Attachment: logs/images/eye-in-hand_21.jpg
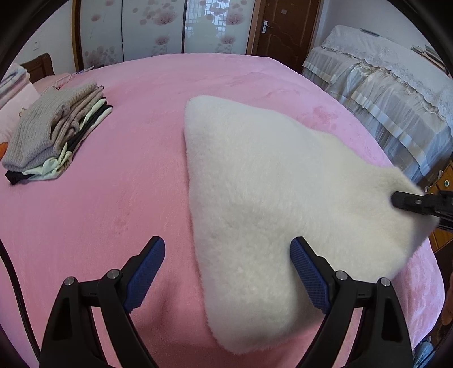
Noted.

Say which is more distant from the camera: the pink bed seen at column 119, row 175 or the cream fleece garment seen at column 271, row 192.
The pink bed

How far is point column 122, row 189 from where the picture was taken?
207 mm

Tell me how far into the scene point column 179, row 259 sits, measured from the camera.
159 mm

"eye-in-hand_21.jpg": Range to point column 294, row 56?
1924 mm

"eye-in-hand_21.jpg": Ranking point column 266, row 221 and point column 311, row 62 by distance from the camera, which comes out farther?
Point column 311, row 62

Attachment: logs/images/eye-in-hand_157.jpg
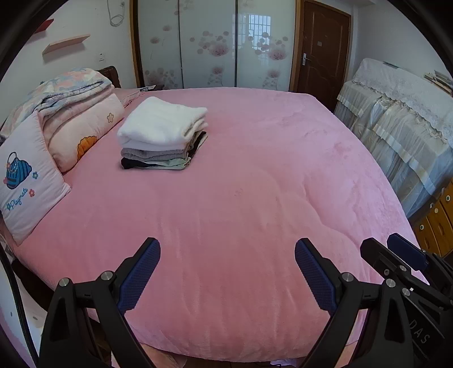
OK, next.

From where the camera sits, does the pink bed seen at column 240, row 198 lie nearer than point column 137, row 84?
Yep

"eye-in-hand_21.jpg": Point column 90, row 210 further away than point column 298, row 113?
Nope

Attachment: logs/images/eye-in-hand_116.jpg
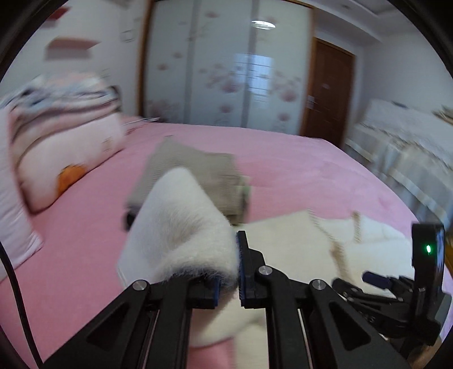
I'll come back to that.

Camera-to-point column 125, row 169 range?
526 mm

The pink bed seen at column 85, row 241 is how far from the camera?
255 mm

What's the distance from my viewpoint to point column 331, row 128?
2406 mm

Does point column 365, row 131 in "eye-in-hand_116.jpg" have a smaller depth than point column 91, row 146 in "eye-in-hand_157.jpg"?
Nope

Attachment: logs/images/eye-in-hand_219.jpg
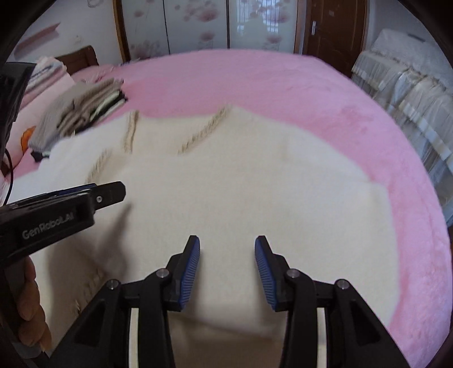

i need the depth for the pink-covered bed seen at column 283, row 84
388 mm

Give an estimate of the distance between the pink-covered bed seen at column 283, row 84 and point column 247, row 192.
395 mm

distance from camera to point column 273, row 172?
180 mm

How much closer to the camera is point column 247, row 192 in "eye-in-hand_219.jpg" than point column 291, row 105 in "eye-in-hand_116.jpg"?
1618 mm

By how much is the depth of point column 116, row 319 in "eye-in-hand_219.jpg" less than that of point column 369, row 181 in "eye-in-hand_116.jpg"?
598 mm

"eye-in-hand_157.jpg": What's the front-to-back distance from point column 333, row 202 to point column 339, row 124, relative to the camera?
423 mm

